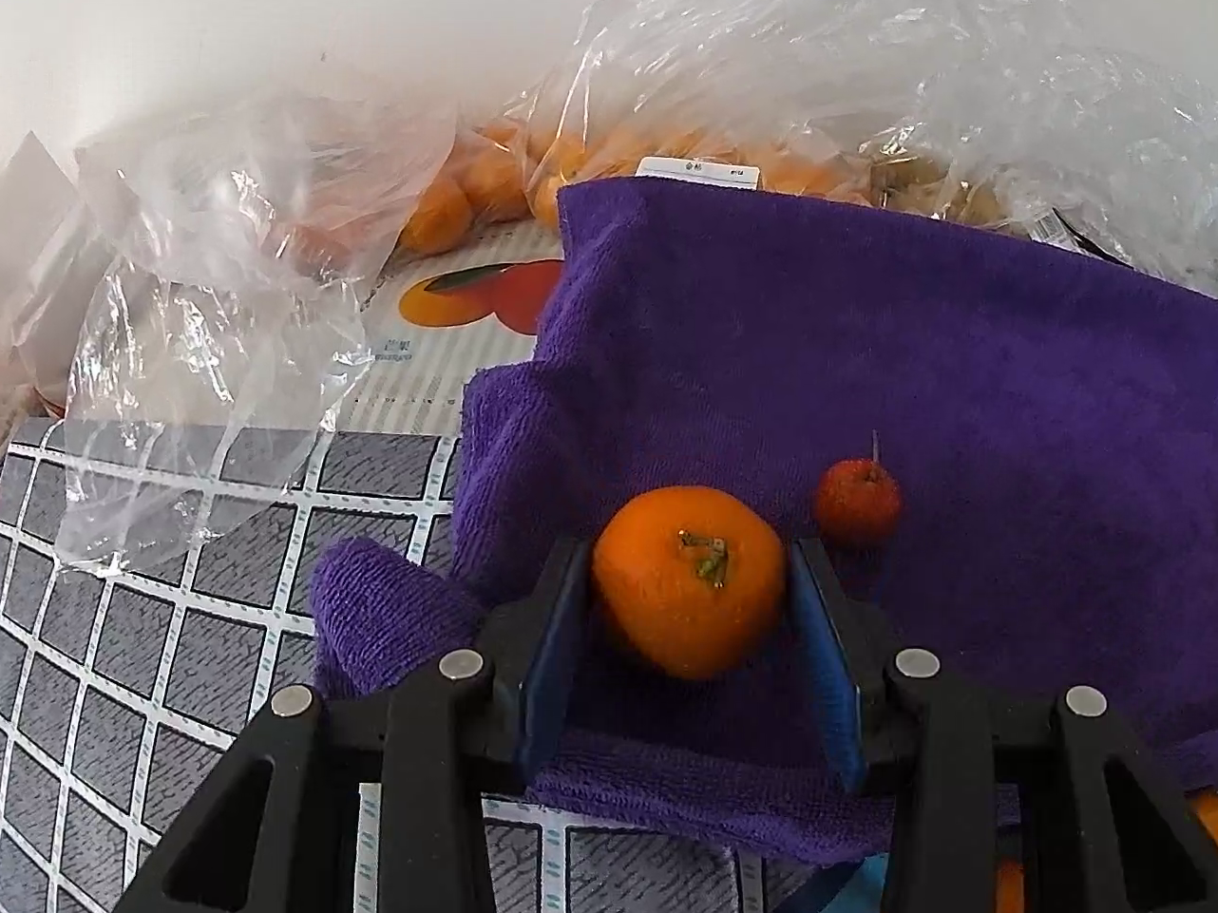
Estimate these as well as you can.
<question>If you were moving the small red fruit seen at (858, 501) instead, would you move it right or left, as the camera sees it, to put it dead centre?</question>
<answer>left</answer>
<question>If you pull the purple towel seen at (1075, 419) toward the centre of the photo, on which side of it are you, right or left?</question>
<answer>left</answer>
